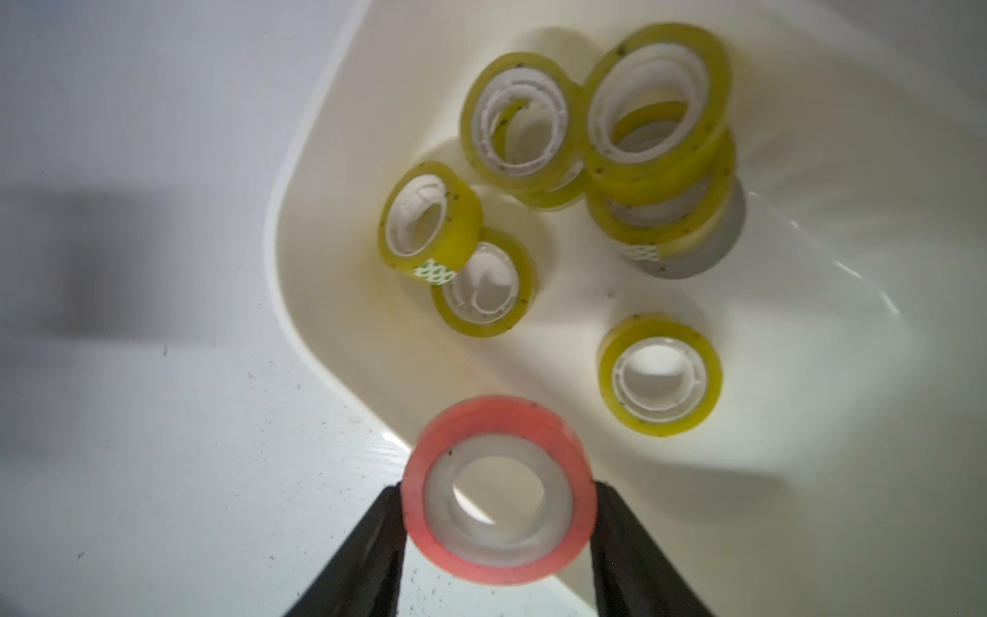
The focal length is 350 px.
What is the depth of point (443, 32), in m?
0.13
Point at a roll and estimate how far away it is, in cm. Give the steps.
Location: (509, 427)
Opposite edges: (402, 500), (593, 480)
Apparent size = sqrt((593 - 402)^2 + (500 - 480)^2) = 192 px
Actual size: about 4.8 cm
Distance = focal length * actual size / apparent size = 350 * 4.8 / 192 = 8.8 cm
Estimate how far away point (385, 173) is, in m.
0.15
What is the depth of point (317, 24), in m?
0.18
